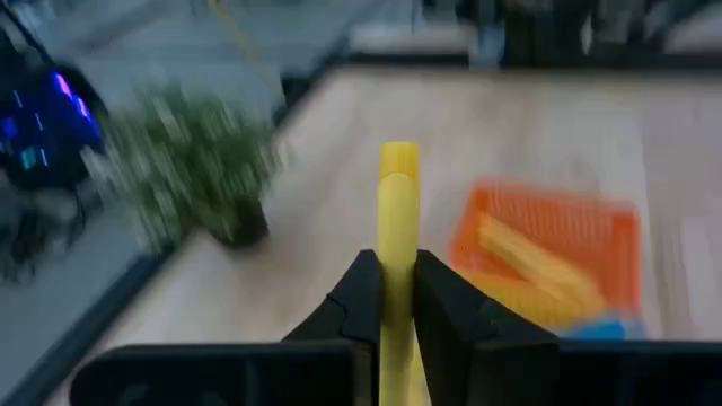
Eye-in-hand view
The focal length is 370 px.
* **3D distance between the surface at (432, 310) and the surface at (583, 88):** 62.0 cm
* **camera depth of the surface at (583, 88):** 56.2 cm
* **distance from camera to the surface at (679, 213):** 38.8 cm
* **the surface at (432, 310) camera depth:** 7.7 cm
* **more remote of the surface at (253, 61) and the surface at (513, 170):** The surface at (253, 61)
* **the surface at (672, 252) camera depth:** 36.1 cm
